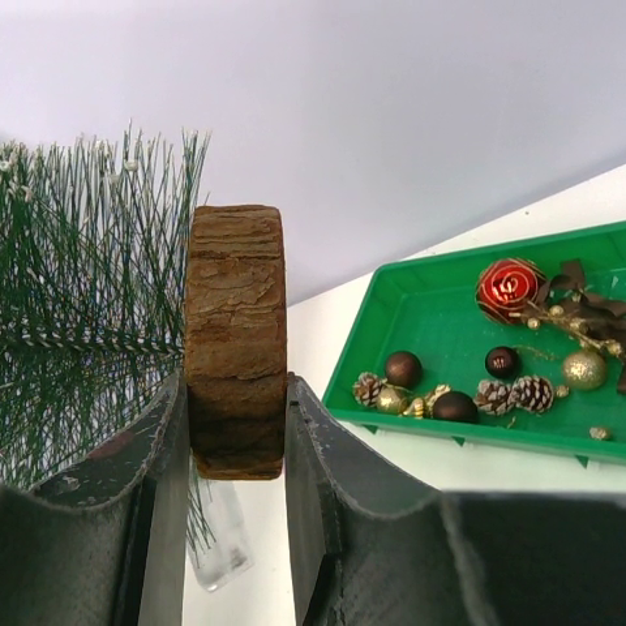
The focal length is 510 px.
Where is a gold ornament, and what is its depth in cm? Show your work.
Position in the image: (584, 365)
Opposite edges: (584, 350), (584, 390)
Size in pixels = 390 - 350 = 40 px
True size ~ 3.9 cm
Distance from the camera = focal length * true size / size in pixels = 510 * 3.9 / 40 = 49.7 cm
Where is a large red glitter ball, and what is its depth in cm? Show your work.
Position in the image: (511, 281)
Opposite edges: (490, 316), (523, 260)
Size in pixels = sqrt((523 - 490)**2 + (316 - 260)**2) = 65 px
True size ~ 7.1 cm
Distance from the camera = focal length * true size / size in pixels = 510 * 7.1 / 65 = 55.7 cm
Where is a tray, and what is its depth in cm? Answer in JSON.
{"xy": [419, 309], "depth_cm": 73.3}
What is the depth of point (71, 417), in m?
0.18
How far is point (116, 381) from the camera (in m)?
0.18
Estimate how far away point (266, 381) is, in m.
0.13
